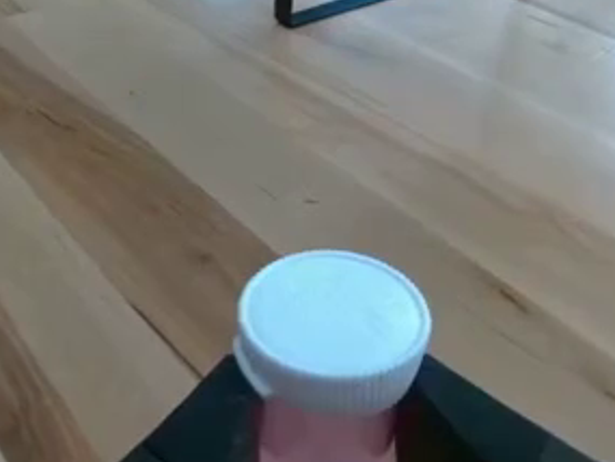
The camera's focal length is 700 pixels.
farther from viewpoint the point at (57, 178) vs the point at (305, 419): point at (57, 178)
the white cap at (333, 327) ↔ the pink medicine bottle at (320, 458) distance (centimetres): 1.8
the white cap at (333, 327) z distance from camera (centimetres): 8.8
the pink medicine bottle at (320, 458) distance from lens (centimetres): 9.1
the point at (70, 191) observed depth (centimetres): 21.4
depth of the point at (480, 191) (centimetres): 22.9
